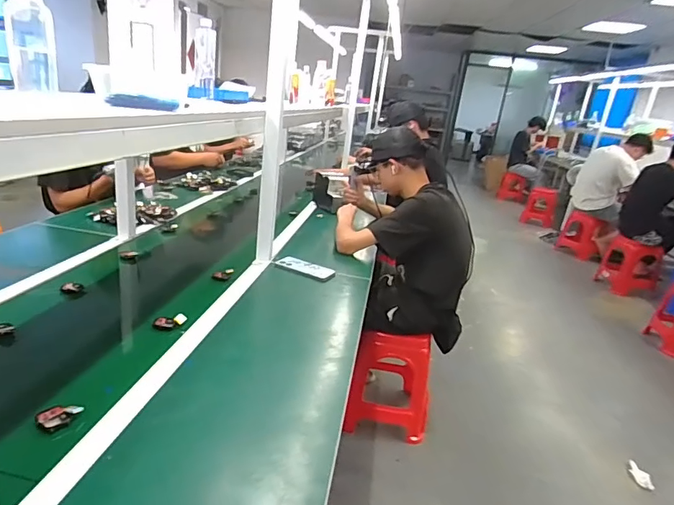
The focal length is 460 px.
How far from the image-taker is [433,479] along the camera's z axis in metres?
1.465

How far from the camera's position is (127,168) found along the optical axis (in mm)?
1237

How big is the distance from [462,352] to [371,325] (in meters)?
0.813

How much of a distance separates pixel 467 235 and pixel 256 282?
70.3 cm

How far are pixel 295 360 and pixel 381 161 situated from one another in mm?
704

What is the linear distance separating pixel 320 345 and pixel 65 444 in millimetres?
718

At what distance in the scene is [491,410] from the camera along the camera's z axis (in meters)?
2.019

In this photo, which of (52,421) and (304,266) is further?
(304,266)

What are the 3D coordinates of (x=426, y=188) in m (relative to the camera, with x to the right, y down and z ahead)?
(0.280, -0.200, 1.492)

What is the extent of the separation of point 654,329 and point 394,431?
1387mm

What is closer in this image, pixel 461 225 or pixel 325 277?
pixel 325 277

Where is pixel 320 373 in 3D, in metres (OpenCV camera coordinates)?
(-0.047, 0.325, 1.213)

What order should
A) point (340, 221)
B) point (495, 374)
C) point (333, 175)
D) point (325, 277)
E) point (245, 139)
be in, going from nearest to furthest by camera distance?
point (325, 277), point (340, 221), point (333, 175), point (495, 374), point (245, 139)

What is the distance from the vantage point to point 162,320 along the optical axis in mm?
875

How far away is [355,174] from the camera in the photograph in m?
1.678

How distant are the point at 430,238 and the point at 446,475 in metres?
0.771

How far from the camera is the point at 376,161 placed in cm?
153.6

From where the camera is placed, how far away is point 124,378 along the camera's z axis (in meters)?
0.710

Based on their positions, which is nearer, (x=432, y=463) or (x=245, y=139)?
(x=432, y=463)

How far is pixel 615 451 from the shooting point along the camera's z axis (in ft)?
5.458

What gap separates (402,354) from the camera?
1627 mm

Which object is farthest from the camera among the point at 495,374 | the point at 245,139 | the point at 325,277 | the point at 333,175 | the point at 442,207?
the point at 245,139

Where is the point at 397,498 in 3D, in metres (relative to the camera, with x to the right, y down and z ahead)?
(0.181, 0.746, 1.380)
